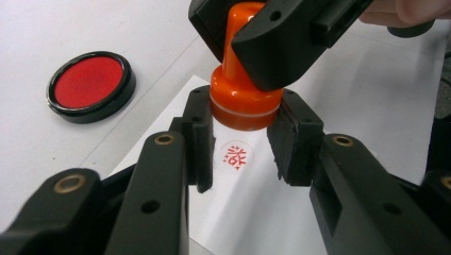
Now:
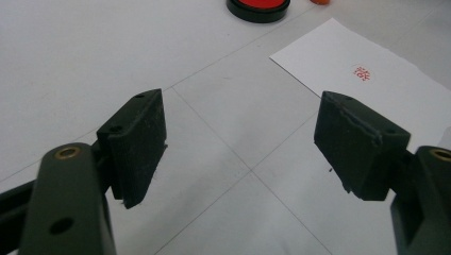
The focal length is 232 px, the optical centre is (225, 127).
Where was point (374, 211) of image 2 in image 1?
out of view
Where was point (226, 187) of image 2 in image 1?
out of view
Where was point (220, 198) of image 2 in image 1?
out of view
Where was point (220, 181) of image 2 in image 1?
out of view
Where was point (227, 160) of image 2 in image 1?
out of view
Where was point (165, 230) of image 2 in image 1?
out of view
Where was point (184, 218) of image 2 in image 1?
out of view
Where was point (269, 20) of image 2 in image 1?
[108, 114]
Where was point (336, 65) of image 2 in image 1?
hidden
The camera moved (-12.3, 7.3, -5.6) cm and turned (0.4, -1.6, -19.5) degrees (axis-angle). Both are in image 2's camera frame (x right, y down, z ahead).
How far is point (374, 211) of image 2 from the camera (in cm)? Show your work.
In image 1: out of view, so can't triangulate
Estimated depth ≈ 14.7 cm
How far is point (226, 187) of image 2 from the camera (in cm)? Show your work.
In image 1: out of view, so can't triangulate
Estimated depth ≈ 14.8 cm
